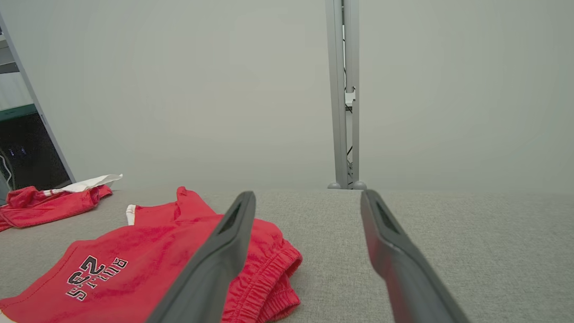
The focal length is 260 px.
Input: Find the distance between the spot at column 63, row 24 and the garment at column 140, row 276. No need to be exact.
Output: ~88 cm
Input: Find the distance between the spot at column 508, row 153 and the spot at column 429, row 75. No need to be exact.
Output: ~28 cm
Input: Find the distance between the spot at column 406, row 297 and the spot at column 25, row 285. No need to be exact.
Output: ~43 cm
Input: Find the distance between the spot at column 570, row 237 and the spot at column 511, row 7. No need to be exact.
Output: ~48 cm
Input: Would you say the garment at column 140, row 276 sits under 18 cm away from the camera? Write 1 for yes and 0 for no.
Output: 0
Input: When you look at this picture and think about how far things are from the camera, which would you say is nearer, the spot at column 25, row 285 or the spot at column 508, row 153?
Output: The spot at column 25, row 285
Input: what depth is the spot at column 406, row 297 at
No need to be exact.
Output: ~6 cm
